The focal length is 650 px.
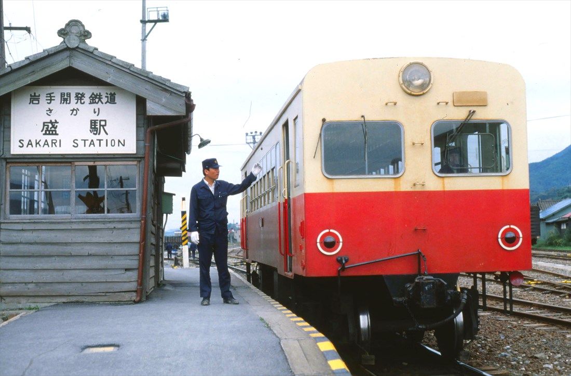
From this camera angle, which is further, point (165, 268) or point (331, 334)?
point (165, 268)

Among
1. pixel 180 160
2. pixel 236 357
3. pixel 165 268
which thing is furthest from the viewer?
pixel 165 268

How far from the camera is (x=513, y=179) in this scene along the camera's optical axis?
7020 mm

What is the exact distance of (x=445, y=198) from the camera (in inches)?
272

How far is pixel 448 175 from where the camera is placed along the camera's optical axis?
274 inches

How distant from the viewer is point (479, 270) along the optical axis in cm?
690

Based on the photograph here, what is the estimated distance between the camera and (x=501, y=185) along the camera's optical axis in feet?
22.9

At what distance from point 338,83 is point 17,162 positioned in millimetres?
4977

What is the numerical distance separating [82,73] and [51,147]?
1.18 metres

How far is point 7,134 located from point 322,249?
517cm

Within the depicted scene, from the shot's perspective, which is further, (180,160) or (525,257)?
(180,160)

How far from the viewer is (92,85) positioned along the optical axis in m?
9.50

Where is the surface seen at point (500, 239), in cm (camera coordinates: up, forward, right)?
(-54, 690, 227)

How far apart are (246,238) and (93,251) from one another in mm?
5762

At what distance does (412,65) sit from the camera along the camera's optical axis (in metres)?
7.05

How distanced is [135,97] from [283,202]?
2872mm

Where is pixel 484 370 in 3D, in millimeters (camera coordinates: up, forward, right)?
(-2036, 7336, 2231)

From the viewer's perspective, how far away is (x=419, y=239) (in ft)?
22.5

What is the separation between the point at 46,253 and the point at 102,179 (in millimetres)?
1276

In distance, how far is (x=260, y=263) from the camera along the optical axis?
1239 centimetres

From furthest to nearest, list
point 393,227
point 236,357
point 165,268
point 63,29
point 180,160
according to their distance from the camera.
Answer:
point 165,268, point 180,160, point 63,29, point 393,227, point 236,357

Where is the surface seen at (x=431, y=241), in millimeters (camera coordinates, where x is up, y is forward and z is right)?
(-560, 6855, 1531)
